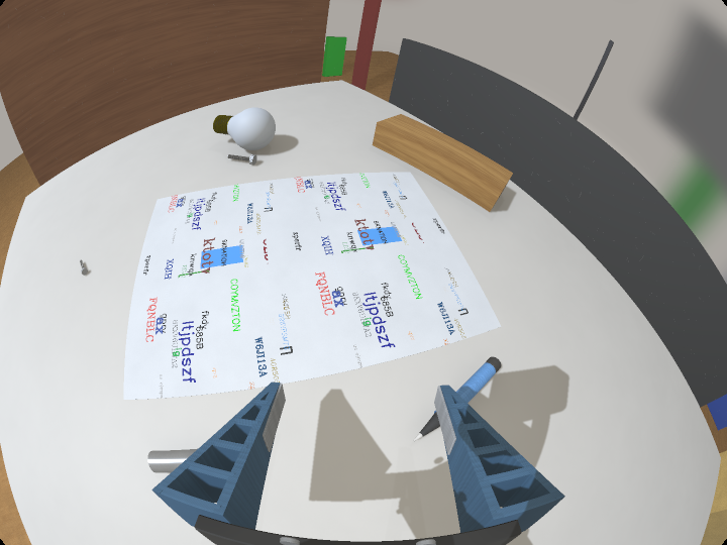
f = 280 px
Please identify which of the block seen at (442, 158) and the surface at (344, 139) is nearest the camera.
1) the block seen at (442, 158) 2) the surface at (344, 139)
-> 1
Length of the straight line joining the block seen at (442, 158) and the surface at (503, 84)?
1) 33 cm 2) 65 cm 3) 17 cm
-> 1
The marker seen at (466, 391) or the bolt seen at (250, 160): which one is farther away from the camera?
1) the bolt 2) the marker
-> 1
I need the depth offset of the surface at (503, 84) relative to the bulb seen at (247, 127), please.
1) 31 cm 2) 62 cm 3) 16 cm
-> 3
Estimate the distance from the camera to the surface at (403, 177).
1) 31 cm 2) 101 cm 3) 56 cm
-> 1
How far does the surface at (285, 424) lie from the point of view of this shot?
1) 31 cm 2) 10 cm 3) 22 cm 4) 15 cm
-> 4
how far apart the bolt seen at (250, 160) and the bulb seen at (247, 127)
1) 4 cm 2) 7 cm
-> 1
